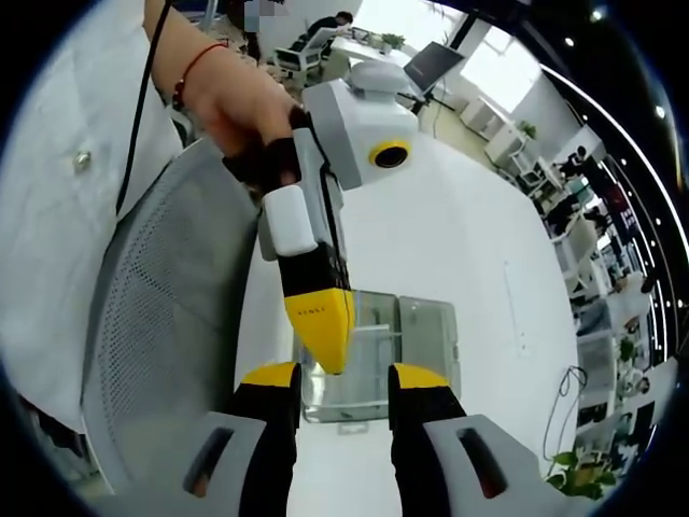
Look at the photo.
Prompt: I need to know which of the spot at (467,103) and the box seen at (420,334) is farther from the camera. Reply in plain English.
Response: I'd go with the spot at (467,103).

Prompt: Depth of the spot at (300,157) from the viewer? Reply in plain English.
Response: I'd estimate 10.4 centimeters.

Prompt: How far from the camera would you say the spot at (157,189) is? Reply in plain English.
Response: 15.0 centimeters from the camera.

